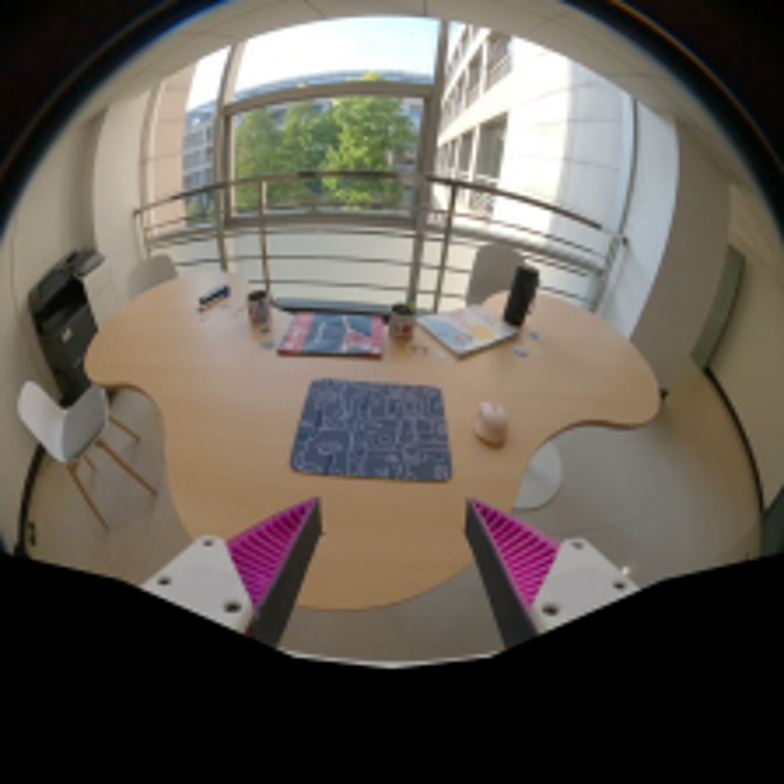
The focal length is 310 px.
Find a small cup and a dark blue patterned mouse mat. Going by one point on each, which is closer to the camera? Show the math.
Small cup: pixel (257, 306), depth ≈ 83.9 cm
Dark blue patterned mouse mat: pixel (369, 432), depth ≈ 61.2 cm
Compare the depths: 61.2 < 83.9
Answer: dark blue patterned mouse mat
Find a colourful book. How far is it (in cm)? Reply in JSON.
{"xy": [334, 334], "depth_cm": 85.3}
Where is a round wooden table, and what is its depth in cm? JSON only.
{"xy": [211, 404], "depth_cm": 62.6}
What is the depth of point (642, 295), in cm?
153.9
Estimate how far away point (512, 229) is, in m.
1.847
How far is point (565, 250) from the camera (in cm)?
192.8
